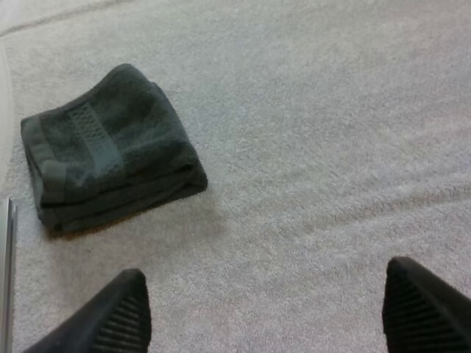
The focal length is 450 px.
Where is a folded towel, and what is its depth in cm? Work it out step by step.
Position in the image: (110, 151)
Edges: (29, 172), (181, 121)
Size in pixels = √((181 - 29)² + (172 - 121)²) = 160 px
Real size ≈ 15.1 cm
Depth = focal length × real size / size in pixels = 450 × 15.1 / 160 = 42.5 cm
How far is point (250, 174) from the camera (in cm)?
43.8
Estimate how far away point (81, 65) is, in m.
0.551
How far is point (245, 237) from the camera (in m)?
0.398
